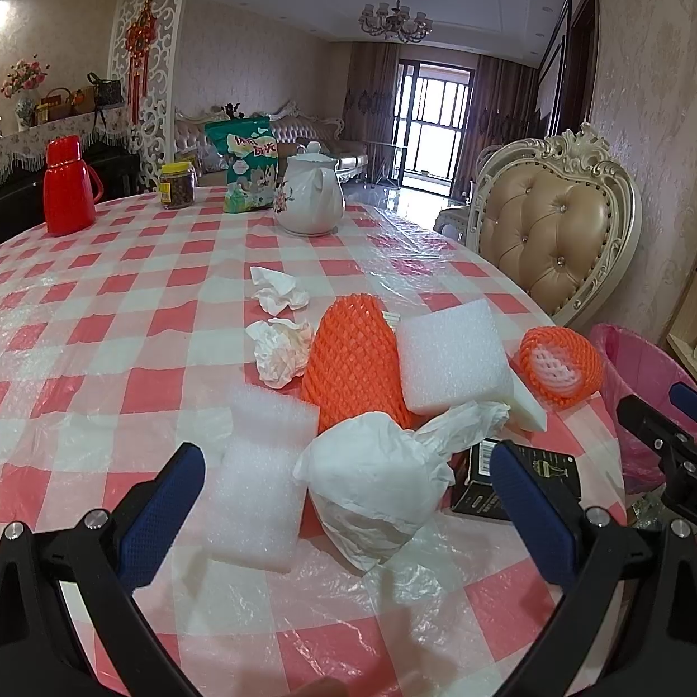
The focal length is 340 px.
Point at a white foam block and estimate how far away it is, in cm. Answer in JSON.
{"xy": [450, 356], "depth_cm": 20.8}
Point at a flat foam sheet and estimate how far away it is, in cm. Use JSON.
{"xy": [260, 502], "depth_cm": 16.8}
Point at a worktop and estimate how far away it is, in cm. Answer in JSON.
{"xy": [70, 328], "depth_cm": 31.4}
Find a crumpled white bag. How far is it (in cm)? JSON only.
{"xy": [378, 479], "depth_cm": 15.8}
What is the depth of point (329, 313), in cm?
25.8
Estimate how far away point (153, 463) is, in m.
0.207
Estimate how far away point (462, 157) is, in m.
4.444
